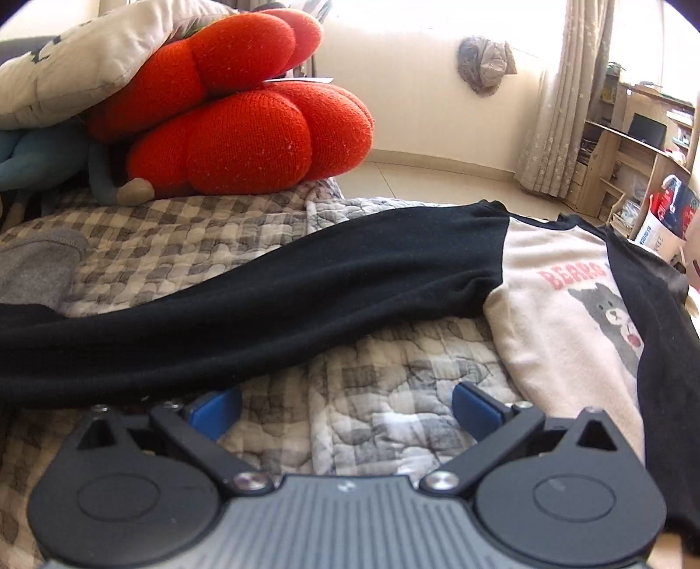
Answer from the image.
Looking at this photo, what's the depth of the point at 162,176? (Unit: cm) Answer in a sentence.

I'd say 29.8 centimeters.

What's the distance to the point at 81,382 from the camera position? (Unit: cm) Answer in a sentence.

It's about 10.9 centimeters away.

How far does the point at 501,306 sit from the point at 81,382? (Unit: cm) Tell me briefly.

Best guess: 23.4 centimeters.

Say the depth of the point at 480,414. (Unit: cm) Tell me briefly.

Roughly 10.8 centimeters from the viewpoint.

Based on this photo, what's the distance between the point at 162,176 and the point at 323,523? (Unit: cm) Tell me briefly.

Around 36.7 centimeters.

Answer this for the image: the point at 501,306 closer to the camera than the point at 323,523?

No.

